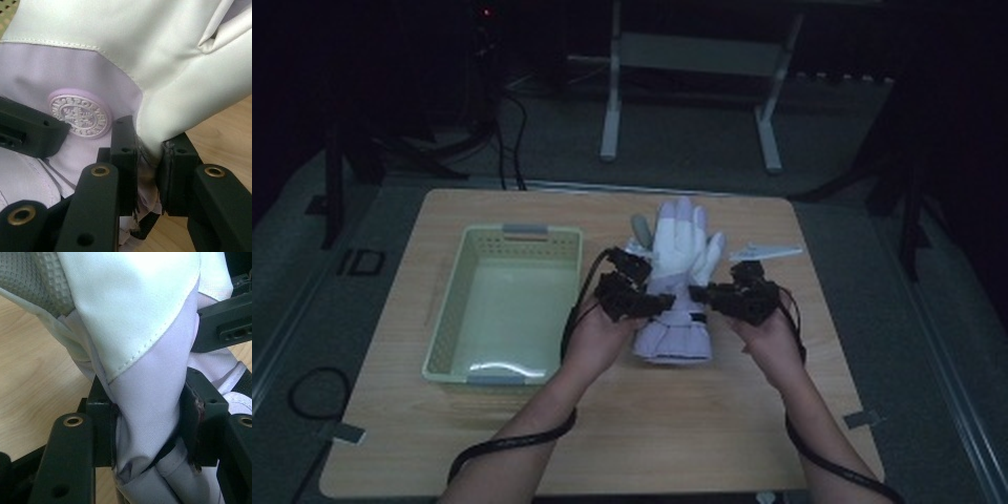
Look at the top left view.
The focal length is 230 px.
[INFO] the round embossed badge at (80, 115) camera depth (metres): 0.095
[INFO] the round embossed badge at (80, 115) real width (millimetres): 16
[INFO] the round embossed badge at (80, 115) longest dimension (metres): 0.027
